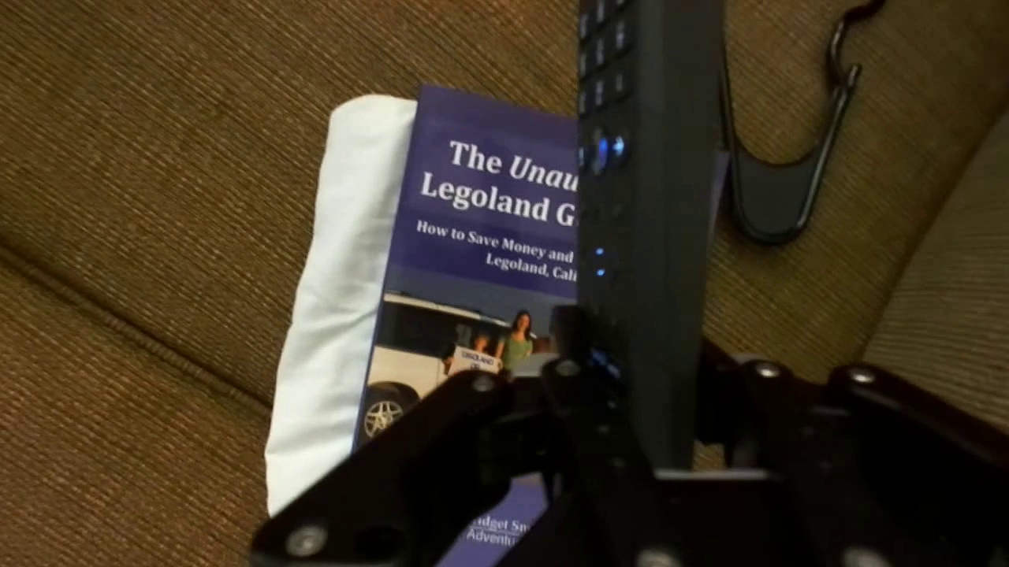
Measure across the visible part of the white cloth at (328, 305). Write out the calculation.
True size ≈ 3.8 cm
Endpoints: (295, 298), (376, 315)
Size in pixels = √((376 − 295)² + (315 − 298)²) = 83 px
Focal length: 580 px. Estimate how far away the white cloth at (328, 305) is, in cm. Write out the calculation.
Depth = focal length × true size ÷ size in pixels = 580 × 3.8 ÷ 83 = 26.6 cm
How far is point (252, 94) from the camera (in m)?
0.292
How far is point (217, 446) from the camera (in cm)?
29.7
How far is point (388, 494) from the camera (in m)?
0.089
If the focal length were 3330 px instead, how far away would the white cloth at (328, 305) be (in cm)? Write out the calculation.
Depth = focal length × true size ÷ size in pixels = 3330 × 3.8 ÷ 83 = 152.5 cm
